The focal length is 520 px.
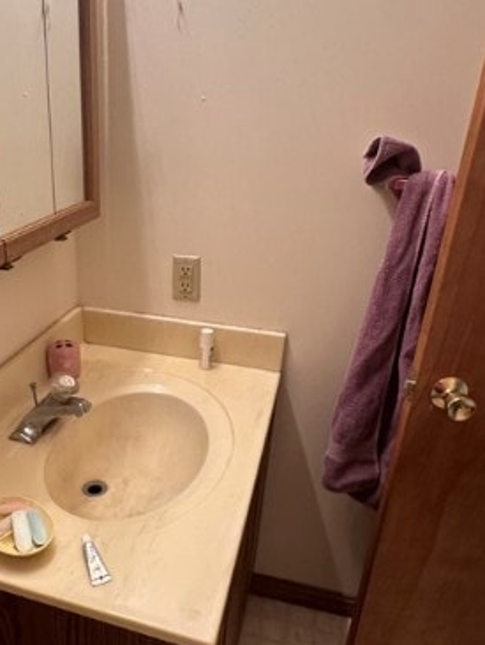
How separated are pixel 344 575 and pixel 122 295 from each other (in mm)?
1036

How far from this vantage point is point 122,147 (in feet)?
3.86

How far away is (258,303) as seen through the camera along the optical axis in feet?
4.23

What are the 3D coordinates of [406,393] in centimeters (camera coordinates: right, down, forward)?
(30, 14, 109)

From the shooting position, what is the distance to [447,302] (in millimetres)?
952

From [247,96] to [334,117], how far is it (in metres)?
0.18

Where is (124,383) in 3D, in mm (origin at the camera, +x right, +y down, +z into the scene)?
(-293, 148, 1212)

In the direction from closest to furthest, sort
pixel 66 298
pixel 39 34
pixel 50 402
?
pixel 39 34
pixel 50 402
pixel 66 298

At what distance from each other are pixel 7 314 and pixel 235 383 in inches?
21.7

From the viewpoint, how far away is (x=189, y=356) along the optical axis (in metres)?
1.34

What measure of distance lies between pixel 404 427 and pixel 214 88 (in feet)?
2.56

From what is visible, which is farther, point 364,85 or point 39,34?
point 364,85

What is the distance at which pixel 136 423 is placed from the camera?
120cm

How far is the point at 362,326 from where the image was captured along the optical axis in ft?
3.95

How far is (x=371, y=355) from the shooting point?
1.18 metres

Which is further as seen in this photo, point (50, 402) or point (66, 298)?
point (66, 298)

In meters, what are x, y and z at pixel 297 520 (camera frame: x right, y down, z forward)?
(0.14, 0.57, 1.53)

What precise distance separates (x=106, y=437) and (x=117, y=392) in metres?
0.11

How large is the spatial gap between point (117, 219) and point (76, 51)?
1.24ft

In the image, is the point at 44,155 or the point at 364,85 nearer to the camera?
the point at 44,155

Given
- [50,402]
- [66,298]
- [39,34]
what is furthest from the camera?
[66,298]

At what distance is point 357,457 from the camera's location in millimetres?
1248

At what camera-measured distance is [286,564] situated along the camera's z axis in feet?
5.22
